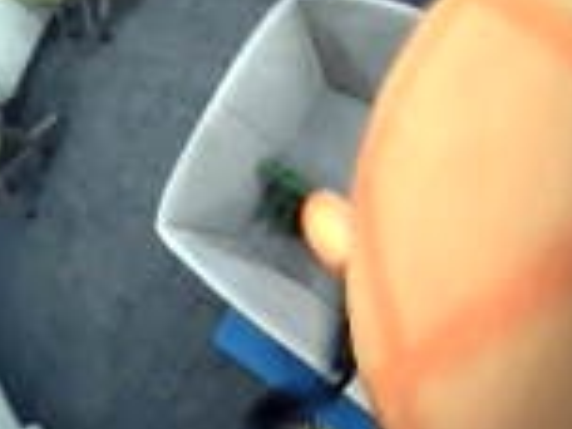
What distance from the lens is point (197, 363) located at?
1265 mm

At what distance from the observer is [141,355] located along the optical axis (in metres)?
1.350

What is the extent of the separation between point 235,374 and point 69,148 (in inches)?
70.79

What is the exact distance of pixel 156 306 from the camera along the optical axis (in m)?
1.350

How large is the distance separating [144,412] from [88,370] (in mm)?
494

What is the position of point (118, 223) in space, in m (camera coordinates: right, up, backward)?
(-0.919, -0.076, -1.458)

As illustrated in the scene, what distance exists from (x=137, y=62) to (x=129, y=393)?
6.671 ft

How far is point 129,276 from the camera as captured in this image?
4.629 feet

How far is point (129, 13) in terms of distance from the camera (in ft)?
5.215

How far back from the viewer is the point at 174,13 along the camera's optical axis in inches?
57.48

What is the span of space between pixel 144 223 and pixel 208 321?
1.973 ft

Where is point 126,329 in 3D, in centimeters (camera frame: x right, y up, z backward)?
(-81.3, -66.7, -139.3)

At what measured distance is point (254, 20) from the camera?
1.287 metres

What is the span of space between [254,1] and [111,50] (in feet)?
3.712

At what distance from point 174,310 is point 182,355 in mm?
226

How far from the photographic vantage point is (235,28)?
4.332ft

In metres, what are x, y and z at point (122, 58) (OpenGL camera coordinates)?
(-1.035, 1.060, -1.555)

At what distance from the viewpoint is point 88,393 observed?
1.433 metres
